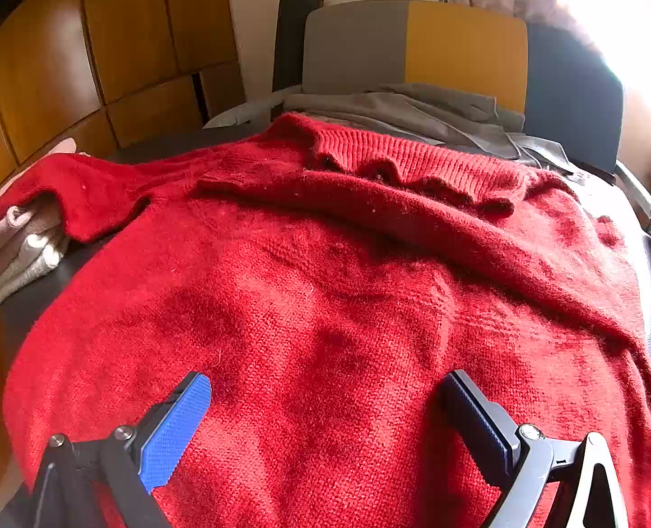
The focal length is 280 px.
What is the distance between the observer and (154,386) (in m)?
0.10

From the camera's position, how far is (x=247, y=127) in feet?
1.44

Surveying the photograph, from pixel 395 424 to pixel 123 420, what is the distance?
12.3 centimetres

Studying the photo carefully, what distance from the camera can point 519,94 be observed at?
55.1 cm

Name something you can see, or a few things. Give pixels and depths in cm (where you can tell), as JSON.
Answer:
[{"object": "bright window", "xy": [632, 29]}, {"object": "red knit sweater", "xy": [348, 290], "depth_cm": 14.2}, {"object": "folded pink knit garment", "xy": [23, 250]}, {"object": "grey cloth", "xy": [416, 105], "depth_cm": 62.4}]

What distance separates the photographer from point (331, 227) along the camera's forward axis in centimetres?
17.5

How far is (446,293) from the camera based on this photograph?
0.13 m

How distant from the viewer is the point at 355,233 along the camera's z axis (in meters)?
0.17

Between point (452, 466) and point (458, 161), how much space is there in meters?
0.22

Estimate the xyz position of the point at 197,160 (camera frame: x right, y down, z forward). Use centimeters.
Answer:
(-16.8, -14.0, 32.0)

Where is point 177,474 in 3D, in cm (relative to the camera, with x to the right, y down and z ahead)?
(-5.9, 8.1, 7.4)

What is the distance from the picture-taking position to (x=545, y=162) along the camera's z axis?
0.46 m

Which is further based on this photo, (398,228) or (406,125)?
(406,125)

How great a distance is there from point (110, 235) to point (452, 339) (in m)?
0.34

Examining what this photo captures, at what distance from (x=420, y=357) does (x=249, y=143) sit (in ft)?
0.99

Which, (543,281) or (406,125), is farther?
(406,125)

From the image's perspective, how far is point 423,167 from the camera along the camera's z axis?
0.675 feet

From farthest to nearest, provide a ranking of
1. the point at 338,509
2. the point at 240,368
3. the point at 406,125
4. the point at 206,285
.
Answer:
the point at 406,125
the point at 206,285
the point at 240,368
the point at 338,509
